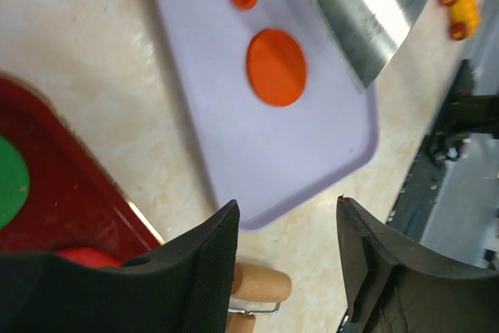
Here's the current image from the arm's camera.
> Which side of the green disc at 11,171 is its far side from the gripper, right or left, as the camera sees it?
left
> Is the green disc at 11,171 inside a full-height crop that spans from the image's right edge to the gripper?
no
